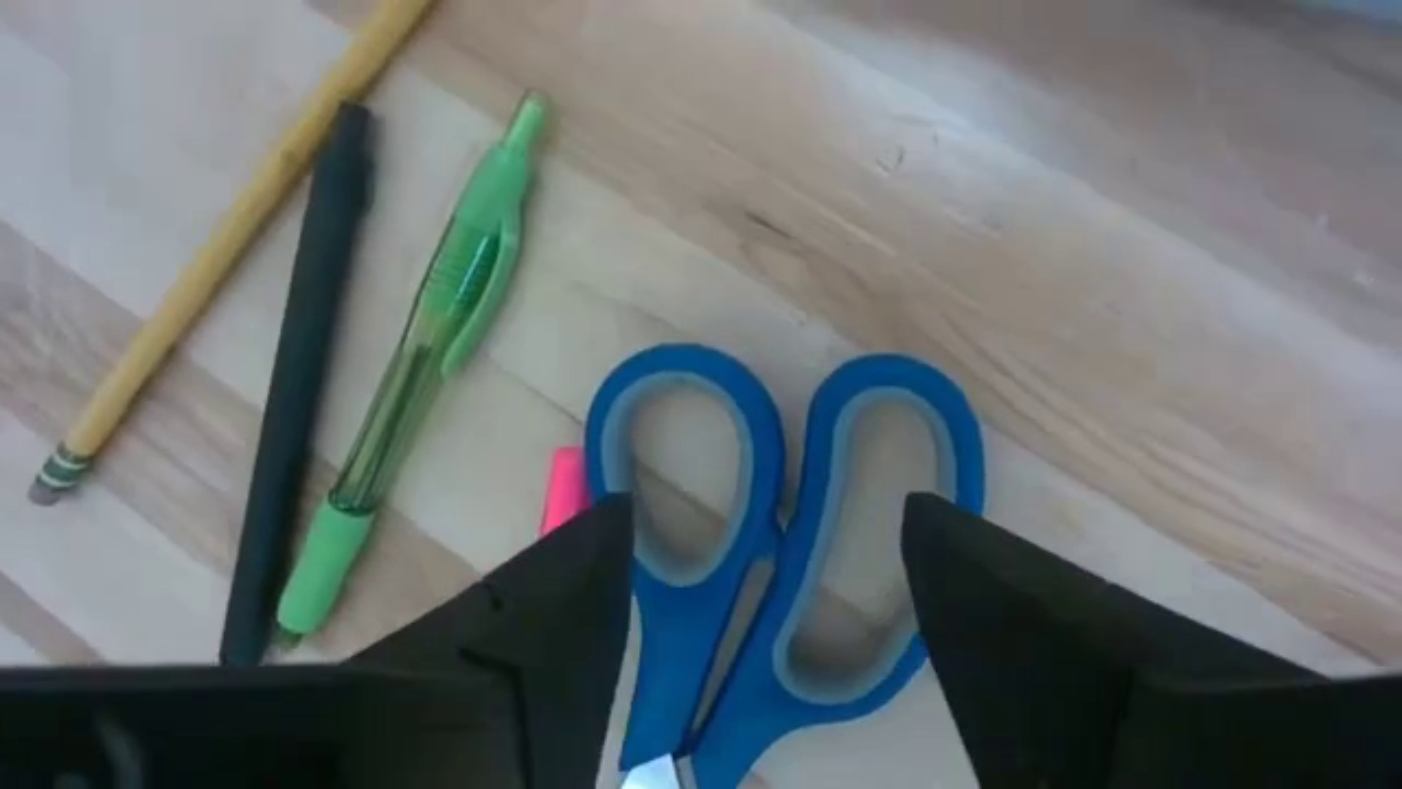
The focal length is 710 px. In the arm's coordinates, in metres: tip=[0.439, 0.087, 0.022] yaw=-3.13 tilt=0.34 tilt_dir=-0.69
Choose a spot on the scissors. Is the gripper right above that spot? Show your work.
Scissors: at (767, 505)
Spot straight below the gripper: (796, 477)
Error right in the image ~ -0.005 m
Error up in the image ~ -0.006 m
Image right, in the arm's axes = (cos(yaw), sin(yaw)) = (cos(-3.13), sin(-3.13)) = (-1.000, -0.012)
Image up, in the arm's axes = (-sin(yaw), cos(yaw)) = (0.012, -1.000)
Move = error right * image right + error up * image up = -0.005 * (-1.000, -0.012) + (-0.006) * (0.012, -1.000) = (0.005, 0.006) m
New position = tip + move = (0.439, 0.087) + (0.005, 0.006) = (0.444, 0.093) m
Distance to move = sqrt(0.005**2 + 0.006**2) = 0.008 m
Lined up (within 0.02 m)? 0.008 < 0.02, so yes
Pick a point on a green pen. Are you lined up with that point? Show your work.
Green pen: at (428, 353)
Spot straight below the gripper: (796, 477)
Error right in the image ~ -0.080 m
Error up in the image ~ 0.021 m
Image right, in the arm's axes = (cos(yaw), sin(yaw)) = (cos(-3.13), sin(-3.13)) = (-1.000, -0.012)
Image up, in the arm's axes = (-sin(yaw), cos(yaw)) = (0.012, -1.000)
Move = error right * image right + error up * image up = -0.080 * (-1.000, -0.012) + 0.021 * (0.012, -1.000) = (0.080, -0.020) m
New position = tip + move = (0.439, 0.087) + (0.080, -0.020) = (0.519, 0.067) m
Distance to move = sqrt(0.080**2 + (-0.020)**2) = 0.082 m
Lined up (within 0.02 m)? 0.082 >= 0.02, so no
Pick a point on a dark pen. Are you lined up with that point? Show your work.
Dark pen: at (296, 417)
Spot straight below the gripper: (796, 477)
Error right in the image ~ -0.114 m
Error up in the image ~ 0.005 m
Image right, in the arm's axes = (cos(yaw), sin(yaw)) = (cos(-3.13), sin(-3.13)) = (-1.000, -0.012)
Image up, in the arm's axes = (-sin(yaw), cos(yaw)) = (0.012, -1.000)
Move = error right * image right + error up * image up = -0.114 * (-1.000, -0.012) + 0.005 * (0.012, -1.000) = (0.114, -0.004) m
New position = tip + move = (0.439, 0.087) + (0.114, -0.004) = (0.553, 0.083) m
Distance to move = sqrt(0.114**2 + (-0.004)**2) = 0.114 m
Lined up (within 0.02 m)? 0.114 >= 0.02, so no
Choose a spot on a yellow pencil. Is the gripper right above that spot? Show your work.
Yellow pencil: at (222, 244)
Spot straight below the gripper: (796, 477)
Error right in the image ~ -0.135 m
Error up in the image ~ 0.046 m
Image right, in the arm's axes = (cos(yaw), sin(yaw)) = (cos(-3.13), sin(-3.13)) = (-1.000, -0.012)
Image up, in the arm's axes = (-sin(yaw), cos(yaw)) = (0.012, -1.000)
Move = error right * image right + error up * image up = -0.135 * (-1.000, -0.012) + 0.046 * (0.012, -1.000) = (0.136, -0.044) m
New position = tip + move = (0.439, 0.087) + (0.136, -0.044) = (0.575, 0.043) m
Distance to move = sqrt(0.136**2 + (-0.044)**2) = 0.143 m
Lined up (within 0.02 m)? 0.143 >= 0.02, so no
